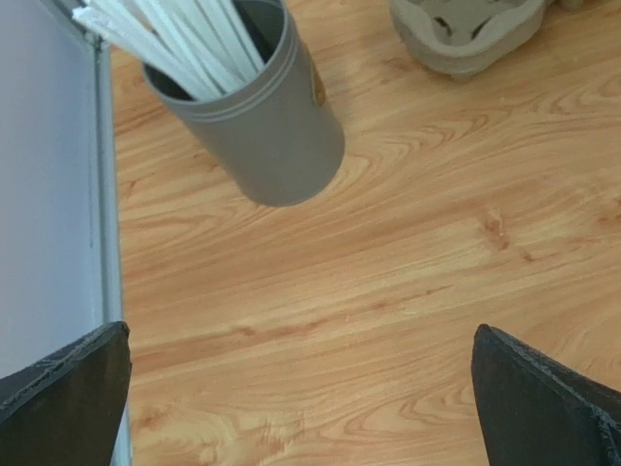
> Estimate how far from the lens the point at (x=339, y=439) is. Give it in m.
0.443 m
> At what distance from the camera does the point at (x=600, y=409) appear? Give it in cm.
9.1 cm
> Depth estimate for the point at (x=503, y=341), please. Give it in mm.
127 mm
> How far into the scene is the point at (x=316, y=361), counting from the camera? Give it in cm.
47.1 cm
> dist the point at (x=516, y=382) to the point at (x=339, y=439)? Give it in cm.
35.0 cm
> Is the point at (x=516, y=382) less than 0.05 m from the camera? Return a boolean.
false
